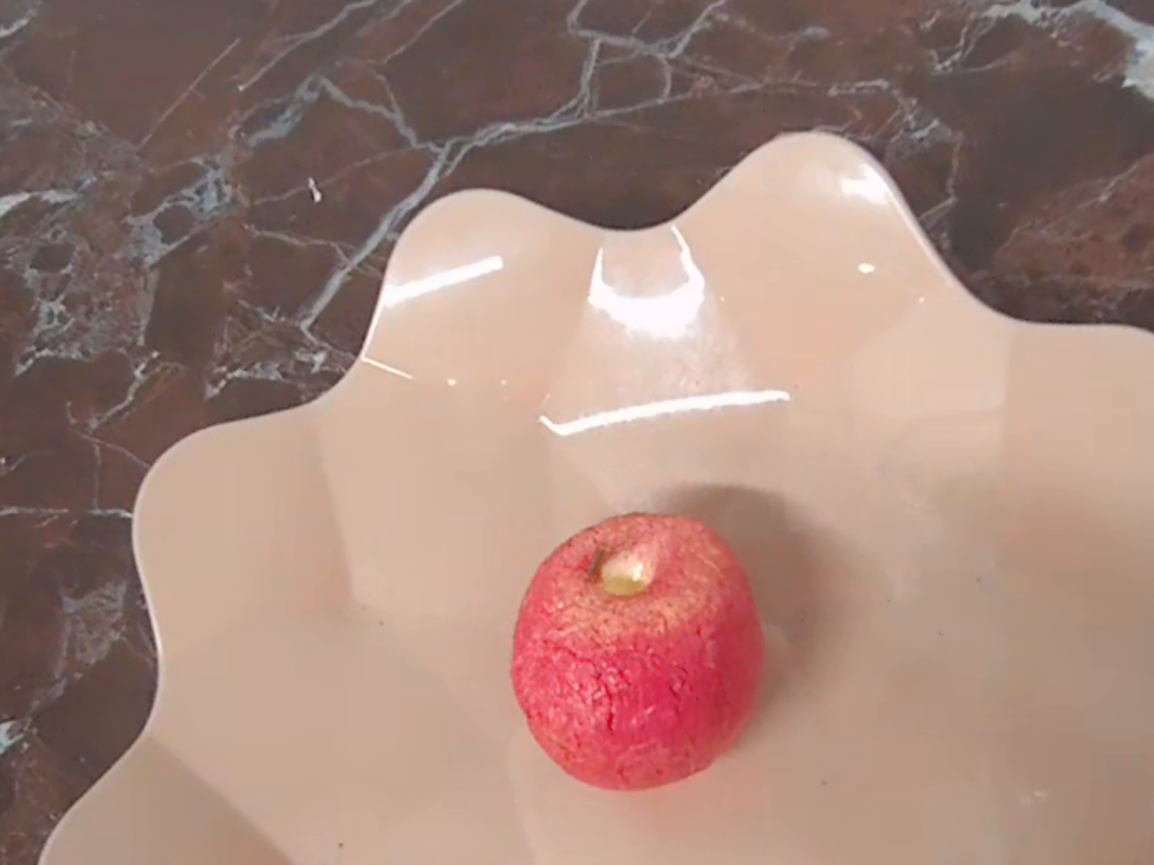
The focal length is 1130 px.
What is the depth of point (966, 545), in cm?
26.0
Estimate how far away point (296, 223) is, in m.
0.406
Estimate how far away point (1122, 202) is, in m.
0.311
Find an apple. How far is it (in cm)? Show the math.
Location: (639, 649)
Edges: (603, 522), (668, 784)
Size in pixels = √((668 − 603)² + (784 − 522)²) = 270 px
Real size ≈ 5.6 cm
Distance = focal length × real size / size in pixels = 1130 × 5.6 / 270 = 23.4 cm
